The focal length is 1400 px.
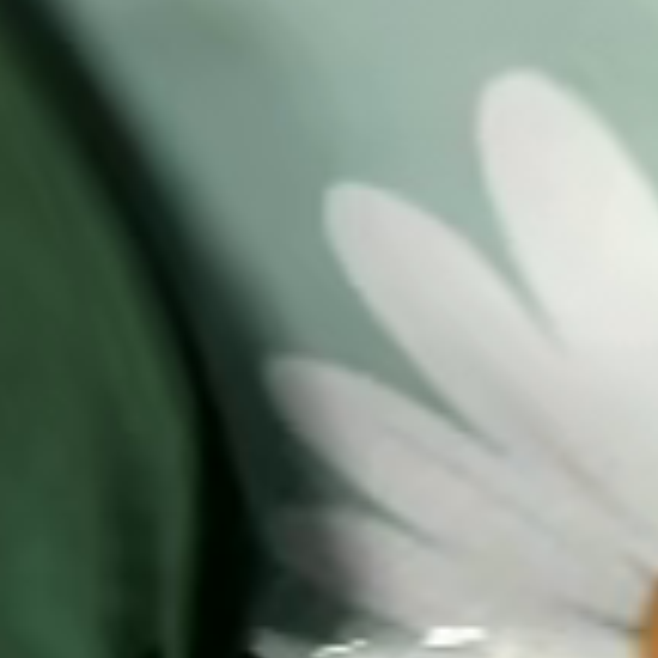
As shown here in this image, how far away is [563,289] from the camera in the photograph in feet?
0.403

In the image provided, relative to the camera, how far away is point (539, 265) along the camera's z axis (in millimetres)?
123

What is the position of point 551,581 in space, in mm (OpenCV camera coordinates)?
(23, 26, 146)

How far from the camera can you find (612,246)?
0.393 feet

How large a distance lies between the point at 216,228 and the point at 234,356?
0.62 inches

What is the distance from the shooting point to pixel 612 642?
5.76 inches

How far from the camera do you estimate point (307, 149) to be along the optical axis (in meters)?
0.131

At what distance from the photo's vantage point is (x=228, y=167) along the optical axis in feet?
0.447

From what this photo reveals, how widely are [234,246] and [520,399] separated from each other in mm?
32

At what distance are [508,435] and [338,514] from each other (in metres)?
0.026

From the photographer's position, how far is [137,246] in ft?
0.485

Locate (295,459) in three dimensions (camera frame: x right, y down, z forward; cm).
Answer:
(-0.4, 1.5, 15.4)

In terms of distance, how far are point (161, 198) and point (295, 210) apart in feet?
0.052

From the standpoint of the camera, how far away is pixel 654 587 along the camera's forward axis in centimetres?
14.0

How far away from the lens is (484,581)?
0.494 feet

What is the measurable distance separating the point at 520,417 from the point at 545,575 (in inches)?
0.79

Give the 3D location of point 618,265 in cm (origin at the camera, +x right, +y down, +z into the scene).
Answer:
(2.4, -0.5, 12.0)
